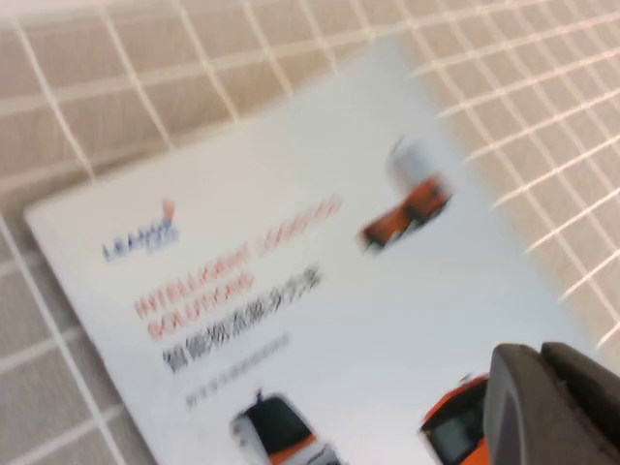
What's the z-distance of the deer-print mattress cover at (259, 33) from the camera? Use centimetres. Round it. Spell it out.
not in frame
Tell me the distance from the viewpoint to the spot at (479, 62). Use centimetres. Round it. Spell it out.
fifty-seven centimetres
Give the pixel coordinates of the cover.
(291, 291)
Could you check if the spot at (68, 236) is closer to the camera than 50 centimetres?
yes
